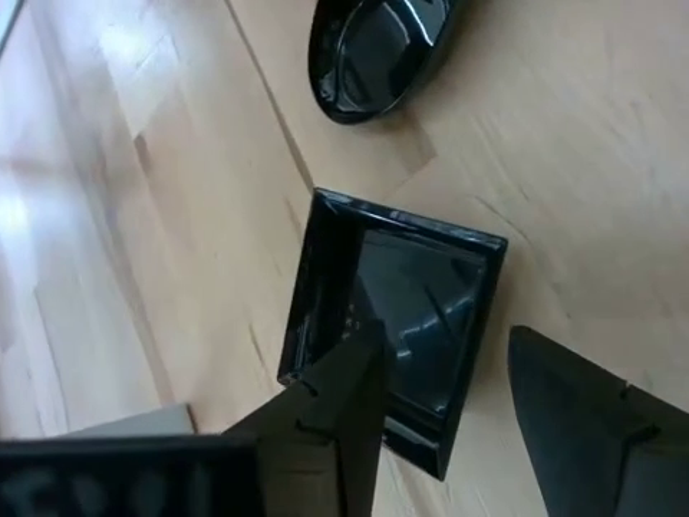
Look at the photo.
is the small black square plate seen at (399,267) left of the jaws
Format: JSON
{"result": true}
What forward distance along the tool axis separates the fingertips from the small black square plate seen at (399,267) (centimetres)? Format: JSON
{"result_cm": 3.0}
